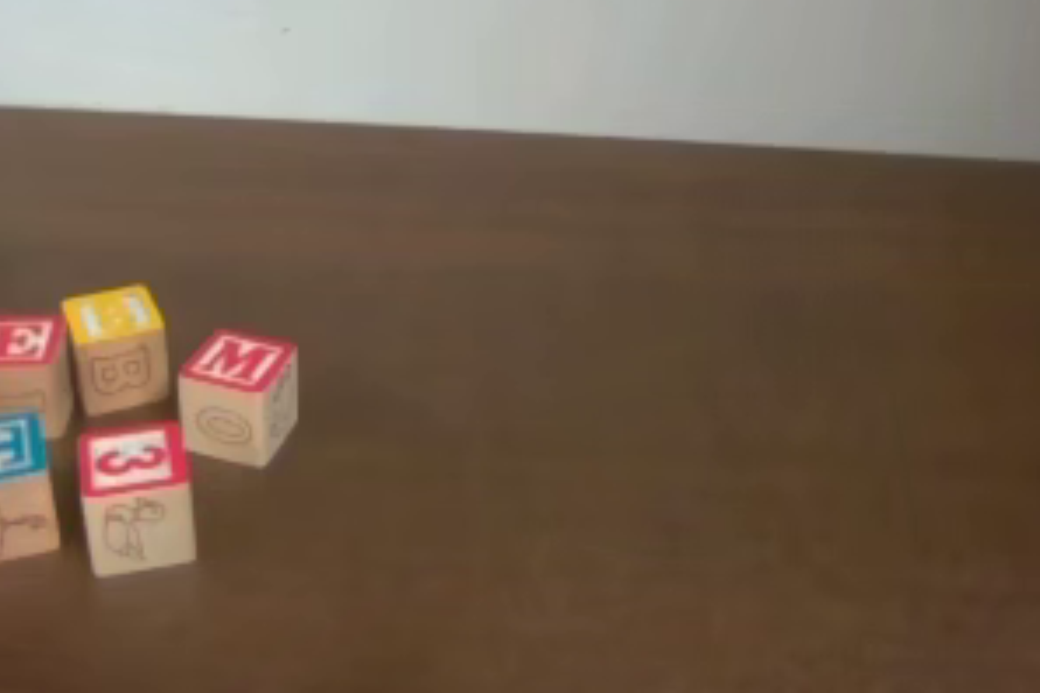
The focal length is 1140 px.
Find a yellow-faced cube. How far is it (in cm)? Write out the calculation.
Location: (113, 316)
Edges: (76, 357), (162, 340)
Apparent size = √((162 − 76)² + (357 − 340)²) = 88 px
Real size ≈ 2.9 cm
Distance = focal length × real size ÷ apparent size = 1140 × 2.9 ÷ 88 = 37.6 cm
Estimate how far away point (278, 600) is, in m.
0.324
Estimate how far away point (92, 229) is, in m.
0.513
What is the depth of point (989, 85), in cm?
60.7
